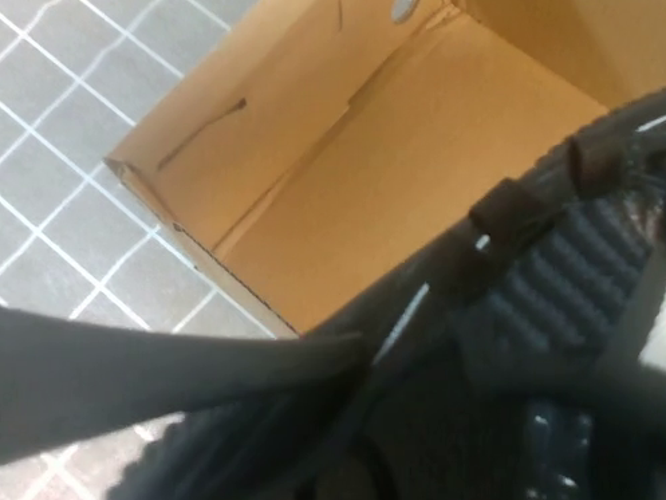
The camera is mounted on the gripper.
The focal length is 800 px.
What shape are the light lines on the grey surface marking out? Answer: The lines mark out a grid of squares.
So how far away from us is the box floor at pixel x=471, y=91 in this picture? Tell me briefly. Answer: The box floor at pixel x=471, y=91 sits about 44.2 centimeters away.
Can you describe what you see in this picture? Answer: An open cardboard box sits on a grey surface with a white grid, partly hidden by blurry dark gripper parts in the foreground.
Distance of point x=373, y=128 from the lens? Tell me briefly. Answer: Around 44.1 centimeters.
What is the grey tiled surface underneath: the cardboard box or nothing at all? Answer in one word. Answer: Box
From where this photo was taken, how far away is point x=140, y=71? Tell me briefly. Answer: It's 46.5 centimeters away.
